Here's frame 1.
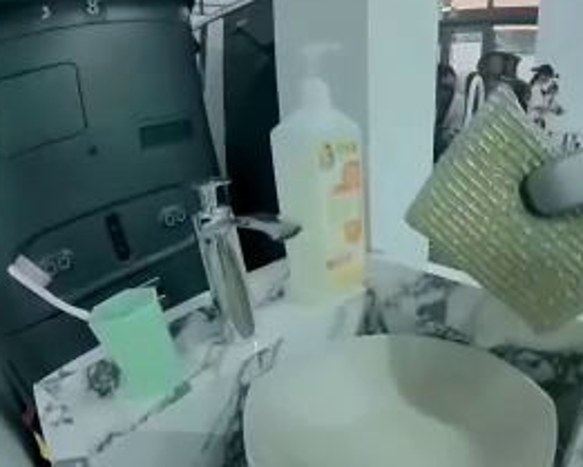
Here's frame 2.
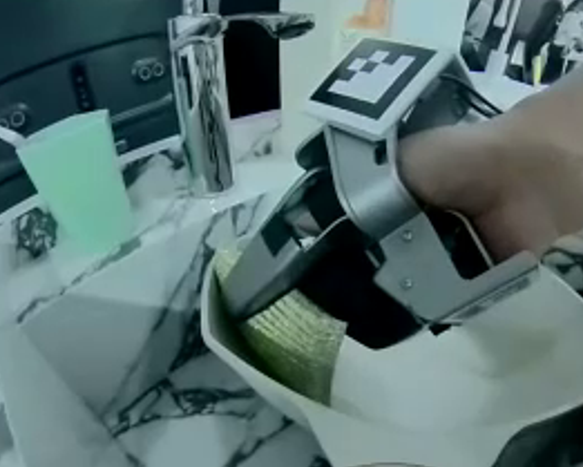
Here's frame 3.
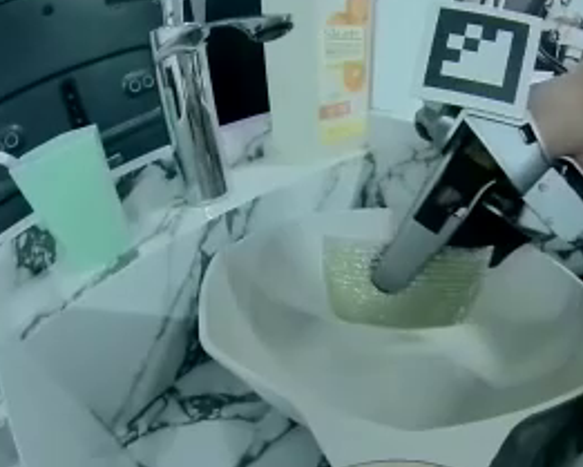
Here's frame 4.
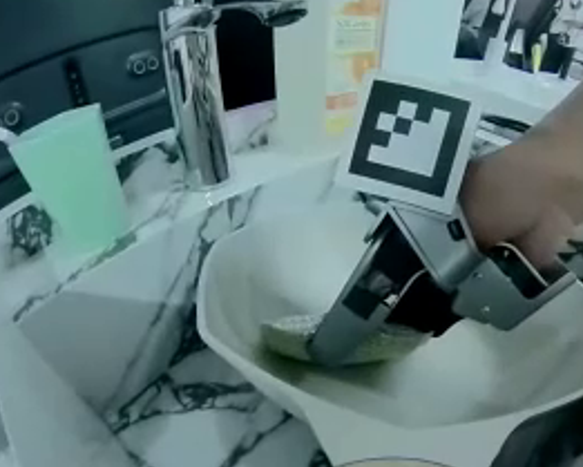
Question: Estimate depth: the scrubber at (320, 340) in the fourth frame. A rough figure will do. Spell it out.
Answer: Twenty-two centimetres

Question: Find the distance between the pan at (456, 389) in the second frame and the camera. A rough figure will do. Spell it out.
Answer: Twenty-five centimetres

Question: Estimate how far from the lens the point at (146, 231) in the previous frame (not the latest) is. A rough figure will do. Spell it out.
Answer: Thirty-one centimetres

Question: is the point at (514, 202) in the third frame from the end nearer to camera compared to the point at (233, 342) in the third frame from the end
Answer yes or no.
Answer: Yes

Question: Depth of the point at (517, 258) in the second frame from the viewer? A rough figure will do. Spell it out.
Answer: Twelve centimetres

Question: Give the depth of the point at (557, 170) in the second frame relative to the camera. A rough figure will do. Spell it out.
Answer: Twelve centimetres

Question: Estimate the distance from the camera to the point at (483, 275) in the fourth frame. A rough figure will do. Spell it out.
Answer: Eighteen centimetres

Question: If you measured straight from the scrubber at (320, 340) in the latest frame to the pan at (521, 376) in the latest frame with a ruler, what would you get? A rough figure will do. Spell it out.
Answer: Eighteen centimetres

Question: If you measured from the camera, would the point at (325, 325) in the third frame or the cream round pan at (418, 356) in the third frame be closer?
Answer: The cream round pan at (418, 356) in the third frame

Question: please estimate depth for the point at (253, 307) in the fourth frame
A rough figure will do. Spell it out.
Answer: Twenty-nine centimetres

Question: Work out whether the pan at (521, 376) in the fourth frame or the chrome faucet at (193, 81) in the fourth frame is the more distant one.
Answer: The chrome faucet

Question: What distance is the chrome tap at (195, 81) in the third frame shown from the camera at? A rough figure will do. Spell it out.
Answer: Twenty-nine centimetres

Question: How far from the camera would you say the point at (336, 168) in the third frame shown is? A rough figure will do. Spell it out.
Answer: Thirty-nine centimetres

